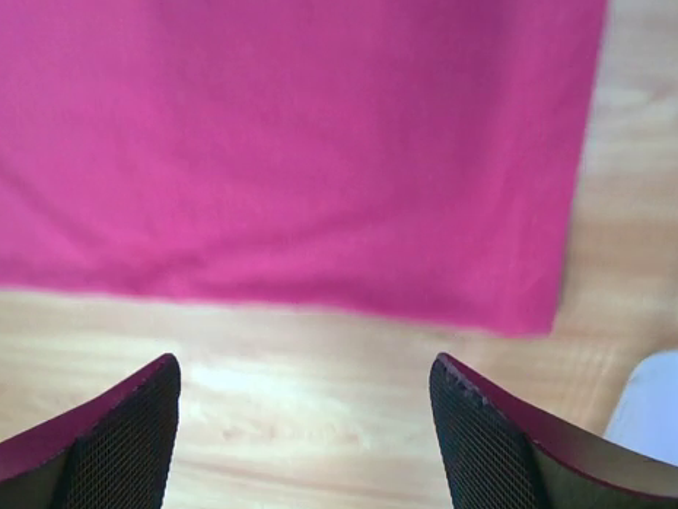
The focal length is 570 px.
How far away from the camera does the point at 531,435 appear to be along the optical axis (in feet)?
0.295

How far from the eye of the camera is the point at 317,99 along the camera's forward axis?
222 mm

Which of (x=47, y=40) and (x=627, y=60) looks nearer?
(x=627, y=60)

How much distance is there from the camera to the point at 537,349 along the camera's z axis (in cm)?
26.3

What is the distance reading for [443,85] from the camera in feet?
0.693

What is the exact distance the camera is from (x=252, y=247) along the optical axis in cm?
26.1

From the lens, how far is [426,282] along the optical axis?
25.4 cm

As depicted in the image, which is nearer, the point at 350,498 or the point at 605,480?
the point at 605,480

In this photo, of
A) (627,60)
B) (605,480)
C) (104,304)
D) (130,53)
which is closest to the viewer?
(605,480)

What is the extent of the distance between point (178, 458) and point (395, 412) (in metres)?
0.152

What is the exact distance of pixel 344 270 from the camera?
10.19 inches

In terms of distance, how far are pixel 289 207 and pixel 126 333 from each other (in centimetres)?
12.7

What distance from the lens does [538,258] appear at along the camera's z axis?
0.238 m

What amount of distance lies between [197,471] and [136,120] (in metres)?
0.231

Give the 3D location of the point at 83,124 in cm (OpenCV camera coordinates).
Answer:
(-11.1, -5.6, 24.2)

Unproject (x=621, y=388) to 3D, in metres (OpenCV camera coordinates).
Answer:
(0.132, 0.063, 0.265)

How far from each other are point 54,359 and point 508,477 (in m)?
0.306

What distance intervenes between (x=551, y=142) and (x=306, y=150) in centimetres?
9.3

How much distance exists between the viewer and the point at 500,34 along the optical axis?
19.9cm

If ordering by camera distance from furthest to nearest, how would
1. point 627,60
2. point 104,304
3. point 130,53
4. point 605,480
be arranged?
point 104,304
point 130,53
point 627,60
point 605,480

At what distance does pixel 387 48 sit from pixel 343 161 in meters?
0.046

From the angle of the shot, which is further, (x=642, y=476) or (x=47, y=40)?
(x=47, y=40)

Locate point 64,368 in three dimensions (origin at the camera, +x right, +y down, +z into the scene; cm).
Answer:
(-16.5, 6.8, 32.7)
